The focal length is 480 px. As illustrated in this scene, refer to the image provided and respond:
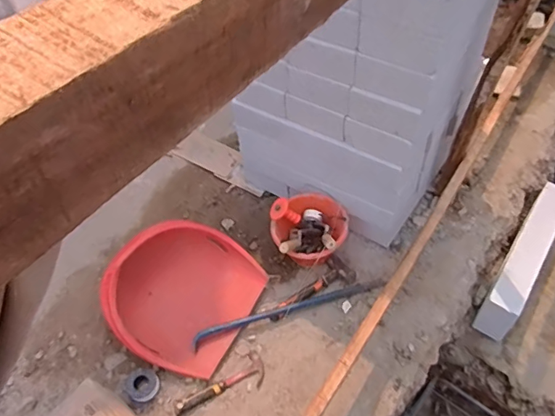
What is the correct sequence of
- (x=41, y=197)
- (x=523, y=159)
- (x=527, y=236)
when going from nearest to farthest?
(x=41, y=197)
(x=527, y=236)
(x=523, y=159)

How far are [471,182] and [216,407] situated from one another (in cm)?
124.9

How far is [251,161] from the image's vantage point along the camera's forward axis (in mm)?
1854

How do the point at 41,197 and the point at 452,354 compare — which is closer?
the point at 41,197

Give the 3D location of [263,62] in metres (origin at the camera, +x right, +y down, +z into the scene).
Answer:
(-0.007, -0.070, 0.232)

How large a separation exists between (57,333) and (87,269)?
0.754 ft

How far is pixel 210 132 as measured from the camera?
2040 millimetres

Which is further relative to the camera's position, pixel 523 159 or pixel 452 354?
pixel 523 159

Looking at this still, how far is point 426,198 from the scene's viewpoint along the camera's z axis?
70.93 inches

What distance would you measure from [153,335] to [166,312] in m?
0.082

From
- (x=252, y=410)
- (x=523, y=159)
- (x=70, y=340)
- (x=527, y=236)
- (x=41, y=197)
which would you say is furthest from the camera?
(x=523, y=159)

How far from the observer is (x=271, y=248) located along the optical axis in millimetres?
1735

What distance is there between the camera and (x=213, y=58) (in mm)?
197

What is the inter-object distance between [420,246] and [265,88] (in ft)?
2.212

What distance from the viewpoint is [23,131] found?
0.455 feet

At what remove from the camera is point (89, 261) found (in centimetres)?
171.0

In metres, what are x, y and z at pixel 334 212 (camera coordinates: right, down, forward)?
(0.193, 0.015, 1.619)

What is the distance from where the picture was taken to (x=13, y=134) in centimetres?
13.7

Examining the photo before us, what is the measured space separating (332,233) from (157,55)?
1.437m

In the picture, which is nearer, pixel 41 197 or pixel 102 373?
pixel 41 197

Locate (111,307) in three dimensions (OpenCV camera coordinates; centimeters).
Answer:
(-48.8, 29.3, 143.1)

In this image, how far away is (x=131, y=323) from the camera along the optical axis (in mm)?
1584

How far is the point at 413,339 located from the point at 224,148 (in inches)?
42.28
